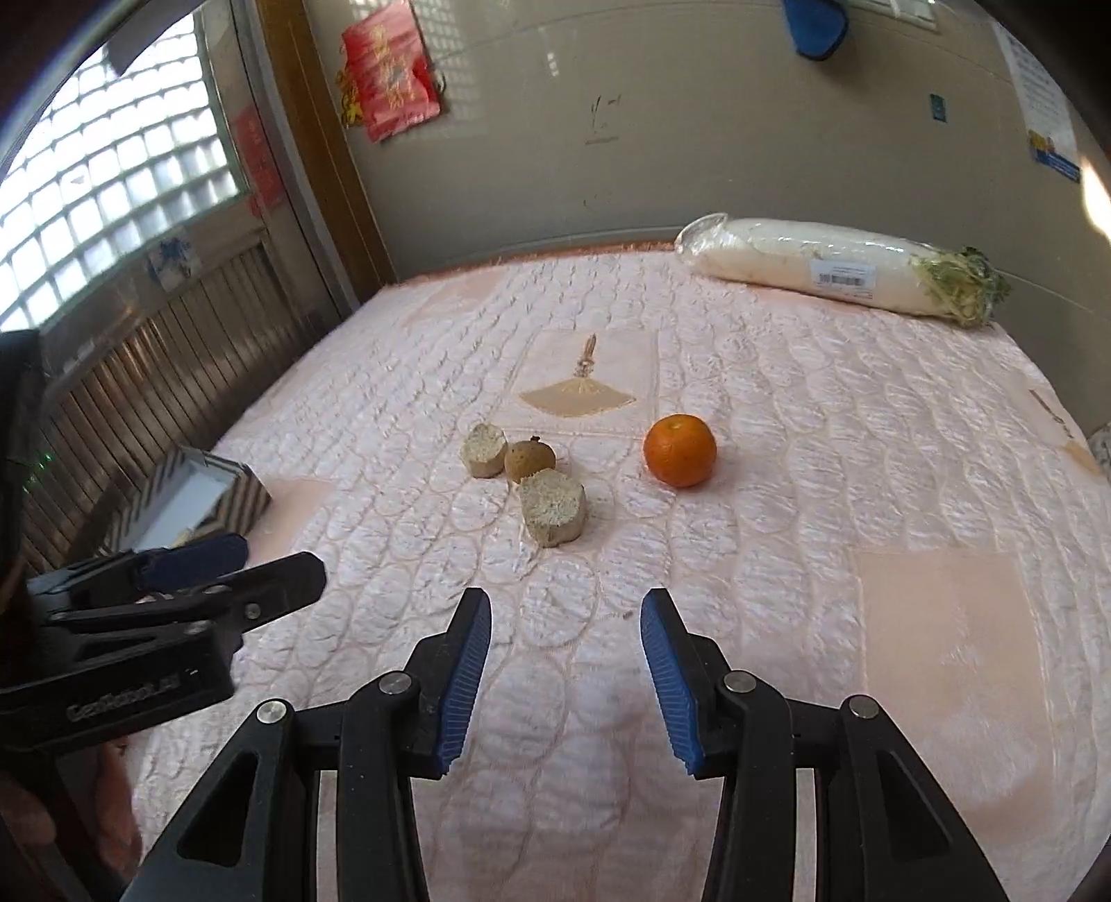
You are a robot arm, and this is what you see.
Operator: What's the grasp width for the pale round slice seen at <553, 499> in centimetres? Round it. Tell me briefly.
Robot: I'd put it at 3 centimetres.
